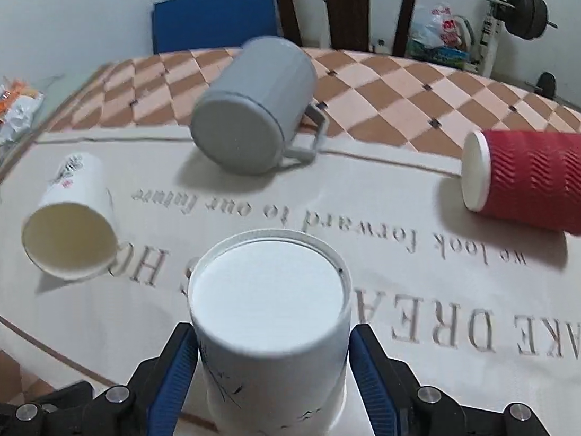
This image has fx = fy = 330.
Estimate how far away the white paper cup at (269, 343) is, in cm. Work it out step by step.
Real size ≈ 4.8 cm
Edges: (199, 343), (348, 343)
Size in pixels = 348 - 199 = 149 px
Depth = focal length · real size / size in pixels = 330 · 4.8 / 149 = 10.6 cm
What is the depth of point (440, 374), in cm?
15.3
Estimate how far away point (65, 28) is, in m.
0.613
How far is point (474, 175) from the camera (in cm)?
17.8
